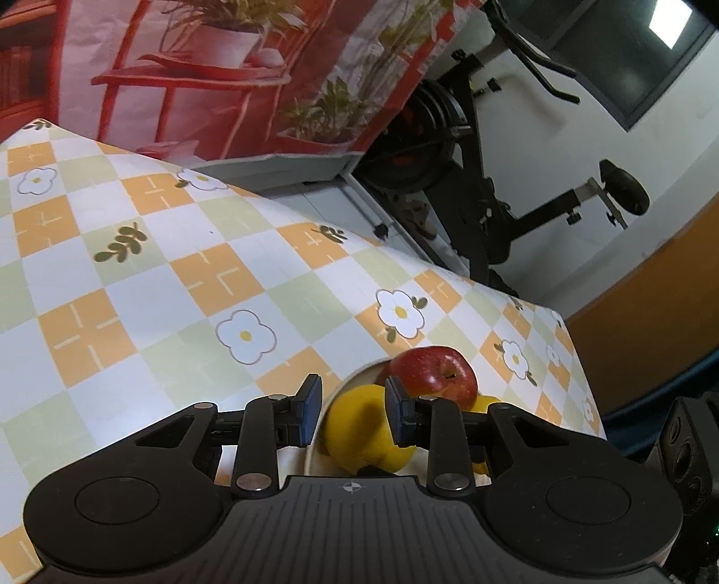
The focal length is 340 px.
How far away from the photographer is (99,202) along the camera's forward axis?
0.211m

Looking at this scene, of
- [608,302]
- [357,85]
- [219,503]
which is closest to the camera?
[219,503]

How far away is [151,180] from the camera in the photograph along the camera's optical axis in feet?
0.834

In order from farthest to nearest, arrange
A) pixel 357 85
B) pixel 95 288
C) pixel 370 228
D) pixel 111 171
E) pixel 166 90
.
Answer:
pixel 370 228 → pixel 357 85 → pixel 166 90 → pixel 111 171 → pixel 95 288

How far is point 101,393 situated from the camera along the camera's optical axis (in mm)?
150

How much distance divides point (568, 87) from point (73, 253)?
1508 mm

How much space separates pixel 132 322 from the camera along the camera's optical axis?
18.4 centimetres

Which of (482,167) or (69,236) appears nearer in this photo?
(69,236)

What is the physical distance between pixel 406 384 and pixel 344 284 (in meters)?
0.125

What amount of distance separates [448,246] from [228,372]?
141.4 cm

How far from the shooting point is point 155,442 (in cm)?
7.6

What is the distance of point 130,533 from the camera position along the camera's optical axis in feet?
0.127

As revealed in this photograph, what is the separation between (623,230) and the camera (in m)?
0.991

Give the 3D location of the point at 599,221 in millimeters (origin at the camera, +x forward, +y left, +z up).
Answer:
(1044, -983, 331)

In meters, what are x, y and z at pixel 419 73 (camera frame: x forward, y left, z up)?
(0.891, -0.215, 0.747)

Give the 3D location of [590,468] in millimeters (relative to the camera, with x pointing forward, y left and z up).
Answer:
(54, -53, -36)

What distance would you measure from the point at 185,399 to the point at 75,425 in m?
0.074

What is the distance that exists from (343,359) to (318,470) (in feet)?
0.331

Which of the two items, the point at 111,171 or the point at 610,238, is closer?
the point at 111,171

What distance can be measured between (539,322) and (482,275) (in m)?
0.746

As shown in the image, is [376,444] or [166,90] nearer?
[376,444]

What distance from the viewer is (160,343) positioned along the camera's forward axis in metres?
0.188

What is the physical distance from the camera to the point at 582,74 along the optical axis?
35.58 inches
